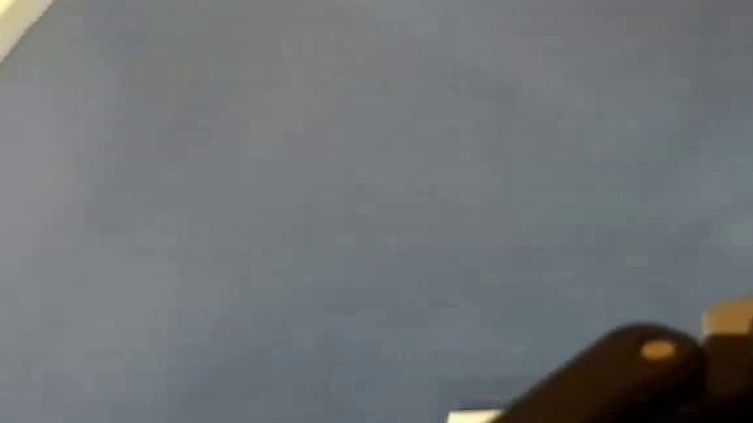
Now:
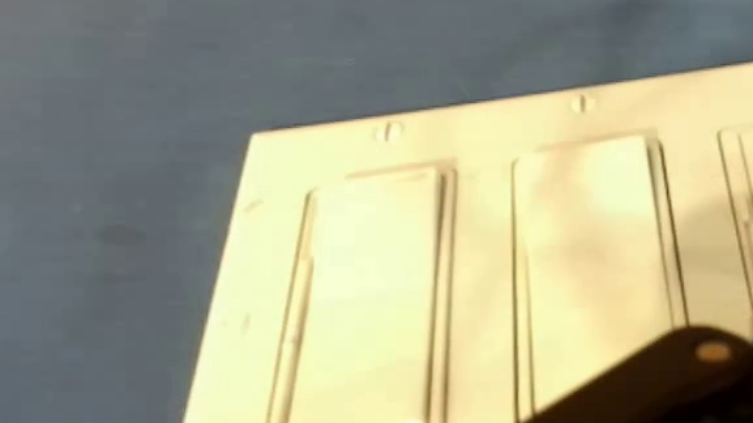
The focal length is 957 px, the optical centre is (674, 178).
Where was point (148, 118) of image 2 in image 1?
[370, 384]
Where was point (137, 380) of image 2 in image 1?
out of view
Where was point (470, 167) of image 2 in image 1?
out of view
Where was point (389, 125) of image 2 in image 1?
hidden
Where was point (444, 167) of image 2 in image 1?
out of view
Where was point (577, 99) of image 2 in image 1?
hidden
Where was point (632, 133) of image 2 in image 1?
out of view
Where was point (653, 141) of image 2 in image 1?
out of view
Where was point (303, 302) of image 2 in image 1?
out of view
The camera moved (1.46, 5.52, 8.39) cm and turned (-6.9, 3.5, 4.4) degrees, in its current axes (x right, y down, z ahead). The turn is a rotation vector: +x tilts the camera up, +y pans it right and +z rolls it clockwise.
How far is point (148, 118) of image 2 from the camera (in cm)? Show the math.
In image 1: (370, 384)
Lens distortion: small
With the camera's turn undone = (370, 384) rotated by (6.9, -3.5, -4.4) degrees = (324, 294)
Disparity in x = 324 − 148 = 176 px
Pixels from centre = 324 − 674 = -350 px
Depth = (focal length × move right − pixels from centre × move ahead) / disparity = (957 × 1.46 − (-350) × 8.39) / 176 = (1397.22 − (-2936.5)) / 176 = 4333.72 / 176 = 24.6 cm
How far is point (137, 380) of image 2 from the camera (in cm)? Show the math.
In image 1: out of view, so can't triangulate
Estimated depth ≈ 20.5 cm
